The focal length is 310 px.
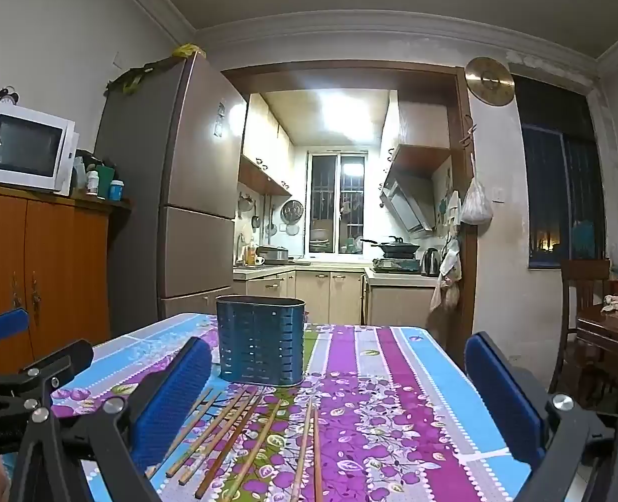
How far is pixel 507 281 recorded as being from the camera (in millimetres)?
1468

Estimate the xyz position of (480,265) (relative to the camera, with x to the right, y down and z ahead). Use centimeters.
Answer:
(93.6, 8.1, 149.4)

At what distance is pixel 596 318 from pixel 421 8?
6.621ft

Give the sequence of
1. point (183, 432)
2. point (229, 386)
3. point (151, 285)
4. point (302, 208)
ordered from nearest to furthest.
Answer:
point (183, 432) < point (229, 386) < point (151, 285) < point (302, 208)

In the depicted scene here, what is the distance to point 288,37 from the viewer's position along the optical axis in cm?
170.6

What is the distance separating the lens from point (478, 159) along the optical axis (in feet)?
4.935

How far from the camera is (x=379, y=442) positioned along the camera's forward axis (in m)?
0.312

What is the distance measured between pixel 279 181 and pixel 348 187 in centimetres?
109.3

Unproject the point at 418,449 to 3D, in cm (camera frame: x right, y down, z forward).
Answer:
(12.1, 23.1, 28.4)

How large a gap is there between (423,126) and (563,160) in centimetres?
104.1

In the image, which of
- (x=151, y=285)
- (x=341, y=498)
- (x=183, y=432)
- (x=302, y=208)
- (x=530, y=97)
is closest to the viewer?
(x=341, y=498)

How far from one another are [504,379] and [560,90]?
2.612m

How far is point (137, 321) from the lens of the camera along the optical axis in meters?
1.104

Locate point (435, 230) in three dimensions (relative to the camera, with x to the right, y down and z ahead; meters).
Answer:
(1.023, -0.169, 2.340)

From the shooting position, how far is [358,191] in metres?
3.938

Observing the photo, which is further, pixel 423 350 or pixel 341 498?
pixel 423 350

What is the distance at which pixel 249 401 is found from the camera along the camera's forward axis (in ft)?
1.358

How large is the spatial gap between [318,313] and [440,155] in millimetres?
2174

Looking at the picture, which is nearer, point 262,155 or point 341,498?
point 341,498

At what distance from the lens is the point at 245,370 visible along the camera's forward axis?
1.581ft

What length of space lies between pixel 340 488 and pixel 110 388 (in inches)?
15.20

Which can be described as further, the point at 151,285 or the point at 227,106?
the point at 227,106

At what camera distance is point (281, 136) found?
3.255 metres
